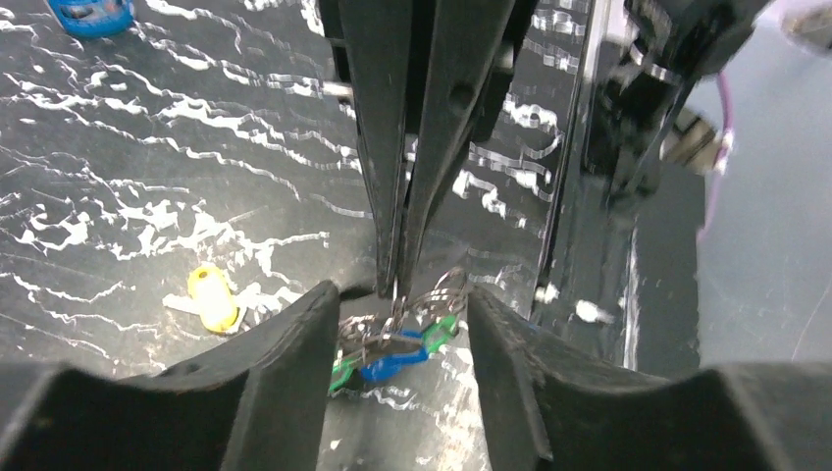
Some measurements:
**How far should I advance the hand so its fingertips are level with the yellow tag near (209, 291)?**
It's 6.9 cm.

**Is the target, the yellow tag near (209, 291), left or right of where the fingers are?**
Left for the yellow tag near (209, 291).

